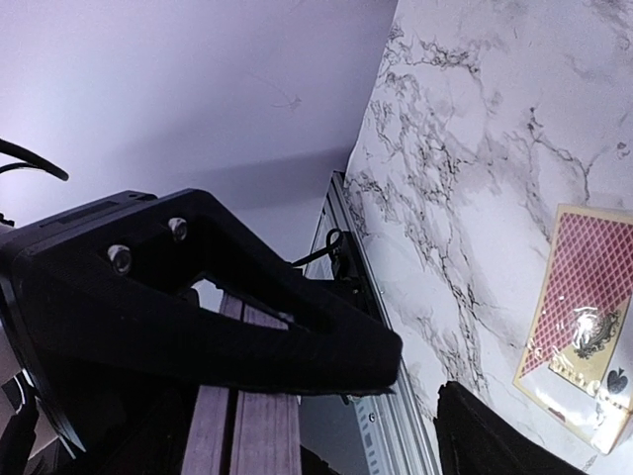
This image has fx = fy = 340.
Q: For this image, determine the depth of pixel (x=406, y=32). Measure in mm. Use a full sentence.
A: The distance between the camera and pixel (x=406, y=32) comes out to 299 millimetres.
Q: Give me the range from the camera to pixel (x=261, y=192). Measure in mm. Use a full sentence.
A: The image puts pixel (x=261, y=192) at a depth of 530 millimetres.
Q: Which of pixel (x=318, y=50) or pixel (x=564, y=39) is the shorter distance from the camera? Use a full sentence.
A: Looking at pixel (x=318, y=50) and pixel (x=564, y=39), the camera sits closer to pixel (x=564, y=39).
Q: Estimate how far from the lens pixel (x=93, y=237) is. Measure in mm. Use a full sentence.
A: In camera coordinates, pixel (x=93, y=237) has a depth of 65 millimetres.
